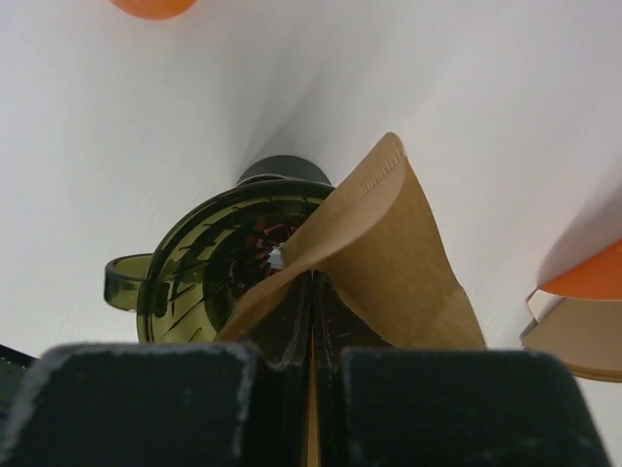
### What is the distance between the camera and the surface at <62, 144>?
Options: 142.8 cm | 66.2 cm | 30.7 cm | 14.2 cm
30.7 cm

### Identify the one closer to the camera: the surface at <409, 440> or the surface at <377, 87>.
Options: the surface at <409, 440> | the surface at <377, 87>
the surface at <409, 440>

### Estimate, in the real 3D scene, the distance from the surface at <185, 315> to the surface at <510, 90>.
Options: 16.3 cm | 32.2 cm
32.2 cm

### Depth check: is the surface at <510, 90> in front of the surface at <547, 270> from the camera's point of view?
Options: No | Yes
Yes

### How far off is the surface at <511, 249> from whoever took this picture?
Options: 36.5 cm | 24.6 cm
36.5 cm

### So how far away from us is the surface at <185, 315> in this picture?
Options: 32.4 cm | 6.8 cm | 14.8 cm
14.8 cm

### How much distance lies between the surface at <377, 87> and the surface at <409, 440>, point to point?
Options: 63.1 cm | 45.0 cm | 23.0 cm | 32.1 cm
32.1 cm

